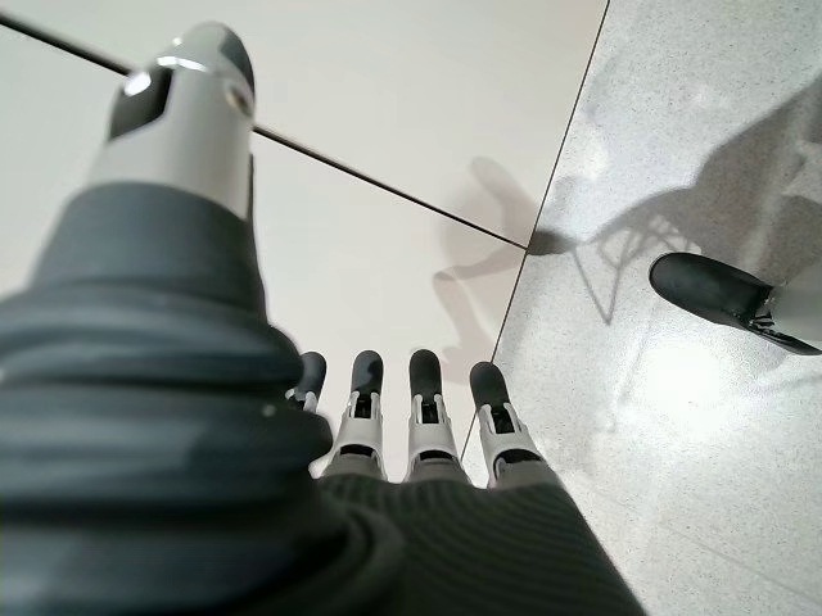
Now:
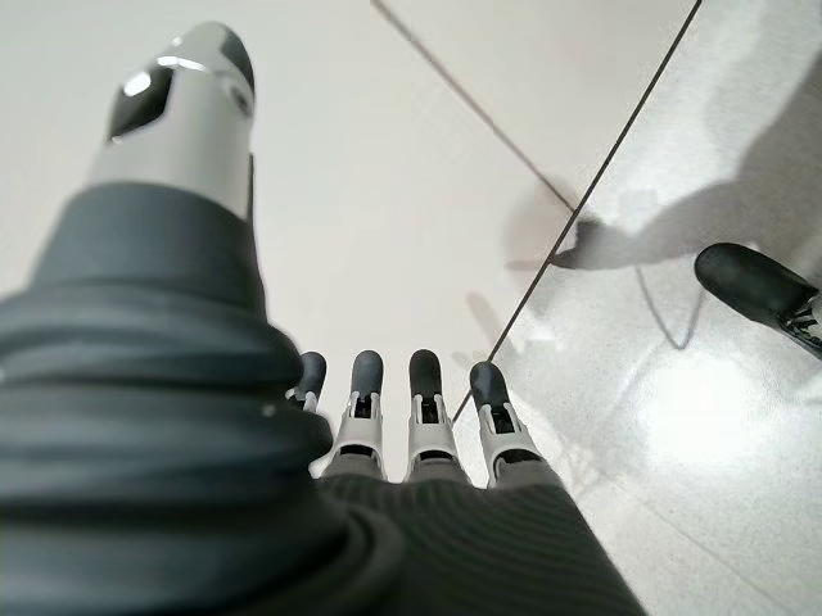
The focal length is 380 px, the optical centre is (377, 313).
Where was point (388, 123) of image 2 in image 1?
[327, 243]
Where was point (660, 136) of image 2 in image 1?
[589, 162]
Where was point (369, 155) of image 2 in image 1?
[314, 277]
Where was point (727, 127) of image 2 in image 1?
[649, 145]
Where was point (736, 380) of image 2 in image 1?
[714, 382]
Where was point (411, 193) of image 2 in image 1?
[365, 291]
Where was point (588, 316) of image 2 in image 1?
[561, 341]
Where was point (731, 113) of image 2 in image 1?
[649, 131]
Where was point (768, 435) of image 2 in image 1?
[758, 430]
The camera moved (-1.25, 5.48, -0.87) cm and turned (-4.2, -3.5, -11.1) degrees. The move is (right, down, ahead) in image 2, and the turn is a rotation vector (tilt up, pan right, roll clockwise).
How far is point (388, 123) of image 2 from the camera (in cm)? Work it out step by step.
In image 1: (327, 243)
Lens distortion: small
Without the rotation = (327, 243) rotated by (4.2, 3.5, 11.1) degrees = (367, 208)
Shift in y = 208 − 123 = 85 px
Pixels from centre = 208 − 313 = -105 px
Depth = (focal length × move down − pixels from centre × move ahead) ÷ shift = (380 × 5.48 − (-105) × (-0.87)) ÷ 85 = (2082.4 − 91.35) ÷ 85 = 1991.05 ÷ 85 = 23.4 cm
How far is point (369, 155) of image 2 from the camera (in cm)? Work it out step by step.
In image 1: (314, 277)
Lens distortion: small
Without the rotation = (314, 277) rotated by (4.2, 3.5, 11.1) degrees = (348, 240)
Shift in y = 240 − 155 = 85 px
Pixels from centre = 240 − 313 = -73 px
Depth = (focal length × move down − pixels from centre × move ahead) ÷ shift = (380 × 5.48 − (-73) × (-0.87)) ÷ 85 = (2082.4 − 63.51) ÷ 85 = 2018.89 ÷ 85 = 23.8 cm
